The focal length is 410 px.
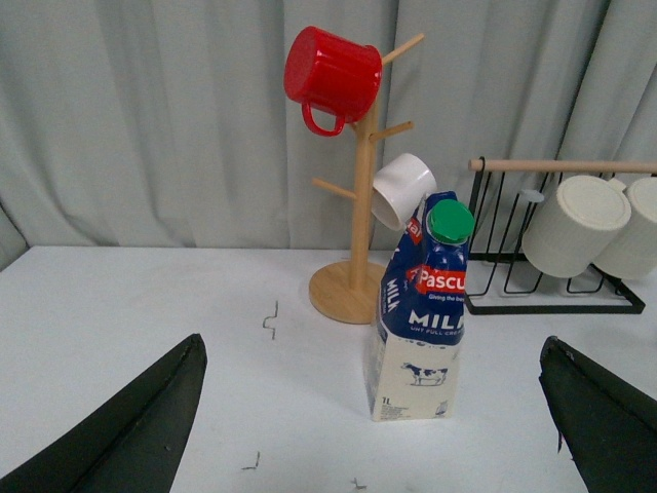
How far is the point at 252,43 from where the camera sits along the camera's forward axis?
18.02 inches

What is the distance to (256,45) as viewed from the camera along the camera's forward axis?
45.9 centimetres

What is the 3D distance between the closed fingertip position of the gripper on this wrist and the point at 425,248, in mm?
200

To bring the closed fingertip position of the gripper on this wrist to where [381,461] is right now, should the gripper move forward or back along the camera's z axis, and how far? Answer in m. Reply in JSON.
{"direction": "forward", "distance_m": 0.242}

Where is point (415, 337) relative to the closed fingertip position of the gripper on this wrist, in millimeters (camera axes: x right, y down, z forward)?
(58, 44, 215)

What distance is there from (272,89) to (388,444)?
0.40 m

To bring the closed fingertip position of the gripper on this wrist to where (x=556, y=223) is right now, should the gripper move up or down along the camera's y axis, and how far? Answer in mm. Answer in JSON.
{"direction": "up", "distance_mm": 53}

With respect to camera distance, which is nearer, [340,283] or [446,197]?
[446,197]

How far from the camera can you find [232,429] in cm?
36.8

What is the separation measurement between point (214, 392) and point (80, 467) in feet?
1.21

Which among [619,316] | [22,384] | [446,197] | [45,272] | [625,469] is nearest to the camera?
[625,469]

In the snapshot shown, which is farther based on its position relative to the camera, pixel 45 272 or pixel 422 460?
pixel 45 272

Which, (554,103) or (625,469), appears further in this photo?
(554,103)

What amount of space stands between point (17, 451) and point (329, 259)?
0.41 metres

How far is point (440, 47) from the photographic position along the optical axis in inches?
17.93

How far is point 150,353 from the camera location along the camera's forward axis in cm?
44.8

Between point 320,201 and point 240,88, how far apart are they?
178mm

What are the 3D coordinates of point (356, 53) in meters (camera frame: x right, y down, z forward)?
(0.026, -0.179, 0.367)

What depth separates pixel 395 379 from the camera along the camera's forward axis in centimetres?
35.0

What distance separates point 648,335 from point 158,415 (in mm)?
586

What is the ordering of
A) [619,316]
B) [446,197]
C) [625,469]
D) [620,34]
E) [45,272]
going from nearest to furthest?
1. [625,469]
2. [446,197]
3. [620,34]
4. [619,316]
5. [45,272]

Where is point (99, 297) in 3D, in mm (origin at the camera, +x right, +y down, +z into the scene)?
(-300, 58, 532)

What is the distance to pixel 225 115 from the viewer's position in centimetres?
50.0

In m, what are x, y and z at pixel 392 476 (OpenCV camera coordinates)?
(0.053, 0.183, 0.334)

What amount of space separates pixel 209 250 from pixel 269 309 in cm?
18.0

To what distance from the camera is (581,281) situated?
1.861 ft

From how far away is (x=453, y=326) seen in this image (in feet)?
1.00
